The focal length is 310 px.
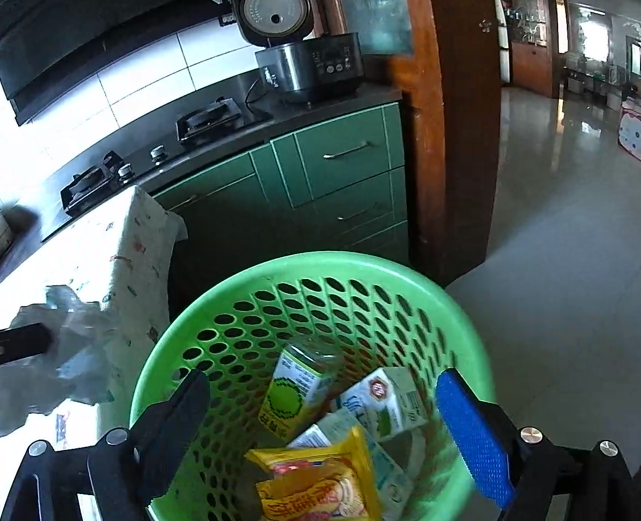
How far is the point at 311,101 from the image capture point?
2.591ft

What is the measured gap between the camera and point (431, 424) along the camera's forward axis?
249mm

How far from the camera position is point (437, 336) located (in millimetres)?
229

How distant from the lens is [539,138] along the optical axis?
2.158 meters

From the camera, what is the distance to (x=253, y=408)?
0.335 m

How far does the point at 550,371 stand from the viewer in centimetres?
80.9

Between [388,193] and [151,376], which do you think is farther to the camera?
[388,193]

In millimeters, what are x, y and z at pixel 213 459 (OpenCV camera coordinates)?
(-104, 190, 244)

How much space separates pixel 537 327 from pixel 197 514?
120.0 centimetres

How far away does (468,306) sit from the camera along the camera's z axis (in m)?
1.091

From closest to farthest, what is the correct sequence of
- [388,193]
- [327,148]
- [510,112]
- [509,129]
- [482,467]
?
[482,467] → [327,148] → [388,193] → [509,129] → [510,112]

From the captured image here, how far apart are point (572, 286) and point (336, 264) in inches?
51.84

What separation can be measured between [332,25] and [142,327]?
119.2cm

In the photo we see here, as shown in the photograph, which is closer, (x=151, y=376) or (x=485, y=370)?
(x=485, y=370)

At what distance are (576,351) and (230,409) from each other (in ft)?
3.846

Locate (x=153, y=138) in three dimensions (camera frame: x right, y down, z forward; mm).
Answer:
(-634, -484, 1017)

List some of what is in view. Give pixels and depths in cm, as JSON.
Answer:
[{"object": "yellow snack wrapper", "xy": [317, 491], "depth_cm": 17.9}, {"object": "white carton", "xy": [383, 400], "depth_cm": 26.6}, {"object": "basket", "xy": [302, 268], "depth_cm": 29.0}, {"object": "yellow-green carton", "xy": [297, 390], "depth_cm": 29.3}]

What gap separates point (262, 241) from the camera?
2.904ft
